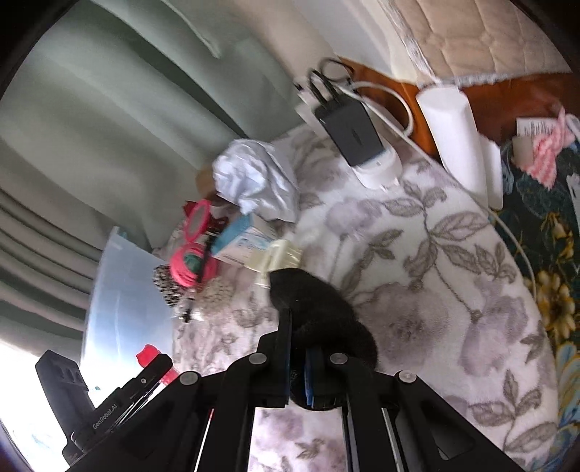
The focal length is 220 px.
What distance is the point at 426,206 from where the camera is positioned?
17.8cm

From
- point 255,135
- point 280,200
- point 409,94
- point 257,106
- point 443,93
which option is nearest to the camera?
point 443,93

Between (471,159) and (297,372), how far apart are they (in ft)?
0.679

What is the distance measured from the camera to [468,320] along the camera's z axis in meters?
0.124

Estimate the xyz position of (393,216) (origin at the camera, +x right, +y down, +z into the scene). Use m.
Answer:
(0.094, -0.036, 0.196)

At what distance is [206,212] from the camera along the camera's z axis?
0.305 meters

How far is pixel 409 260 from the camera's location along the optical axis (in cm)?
17.1

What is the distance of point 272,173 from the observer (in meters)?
0.238

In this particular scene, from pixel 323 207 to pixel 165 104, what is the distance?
28.6 cm

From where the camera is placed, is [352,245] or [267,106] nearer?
[352,245]

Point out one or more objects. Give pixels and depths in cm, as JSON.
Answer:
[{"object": "white power strip", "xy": [454, 136], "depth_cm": 12.4}]

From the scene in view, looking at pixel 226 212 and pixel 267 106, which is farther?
pixel 226 212

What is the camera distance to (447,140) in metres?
0.136

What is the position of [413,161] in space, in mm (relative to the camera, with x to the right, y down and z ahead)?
(129, -102, 204)

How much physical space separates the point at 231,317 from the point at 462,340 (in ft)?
0.831

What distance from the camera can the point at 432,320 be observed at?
14.2 cm

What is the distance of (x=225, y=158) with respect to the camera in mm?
233

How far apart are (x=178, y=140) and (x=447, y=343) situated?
43.9cm
